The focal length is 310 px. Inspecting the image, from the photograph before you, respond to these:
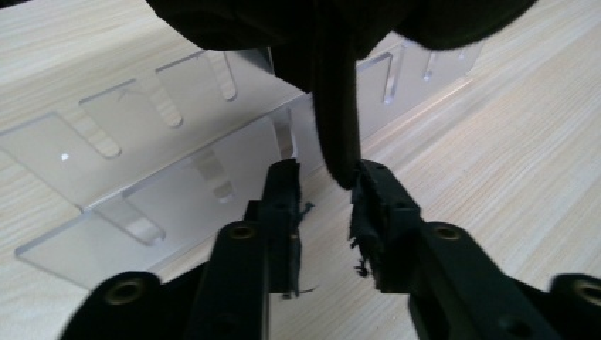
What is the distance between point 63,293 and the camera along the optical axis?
0.545ft

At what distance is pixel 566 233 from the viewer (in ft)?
0.592

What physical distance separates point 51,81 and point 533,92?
411 mm

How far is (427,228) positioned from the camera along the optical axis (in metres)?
0.074

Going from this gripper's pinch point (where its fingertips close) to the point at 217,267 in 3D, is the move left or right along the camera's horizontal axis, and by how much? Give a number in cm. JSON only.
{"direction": "left", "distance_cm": 2.6}

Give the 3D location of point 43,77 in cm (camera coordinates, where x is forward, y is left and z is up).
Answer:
(27.3, 23.1, 8.4)

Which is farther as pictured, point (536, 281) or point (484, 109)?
point (484, 109)

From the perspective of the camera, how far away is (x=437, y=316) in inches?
2.64

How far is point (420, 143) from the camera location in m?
0.221

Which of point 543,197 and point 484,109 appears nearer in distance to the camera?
point 543,197

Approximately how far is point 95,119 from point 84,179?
0.040m

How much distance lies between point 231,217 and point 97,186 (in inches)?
3.31

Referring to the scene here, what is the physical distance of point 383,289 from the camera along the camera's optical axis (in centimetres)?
8.2

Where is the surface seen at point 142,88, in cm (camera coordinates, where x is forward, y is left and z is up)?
(16.2, 8.4, 4.3)

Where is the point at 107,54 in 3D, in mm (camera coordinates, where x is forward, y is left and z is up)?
(291, 185, 111)

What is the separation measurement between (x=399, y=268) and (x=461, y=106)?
8.05 inches

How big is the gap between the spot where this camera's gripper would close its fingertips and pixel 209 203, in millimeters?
65

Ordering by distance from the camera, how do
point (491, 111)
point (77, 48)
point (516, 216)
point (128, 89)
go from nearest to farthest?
1. point (128, 89)
2. point (516, 216)
3. point (491, 111)
4. point (77, 48)

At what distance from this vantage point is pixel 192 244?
6.68 inches

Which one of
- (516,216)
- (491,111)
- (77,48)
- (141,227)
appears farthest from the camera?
(77,48)

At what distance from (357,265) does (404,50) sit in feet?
0.412

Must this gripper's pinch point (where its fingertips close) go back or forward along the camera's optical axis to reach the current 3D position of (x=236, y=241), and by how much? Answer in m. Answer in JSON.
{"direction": "back", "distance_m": 0.044}

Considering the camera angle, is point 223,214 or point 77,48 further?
point 77,48

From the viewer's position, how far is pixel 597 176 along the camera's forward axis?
0.202 metres

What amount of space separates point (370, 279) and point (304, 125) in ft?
0.299

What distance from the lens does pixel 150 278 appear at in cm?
6.4

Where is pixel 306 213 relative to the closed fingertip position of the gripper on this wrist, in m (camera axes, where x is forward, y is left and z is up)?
(0.072, 0.006, -0.018)
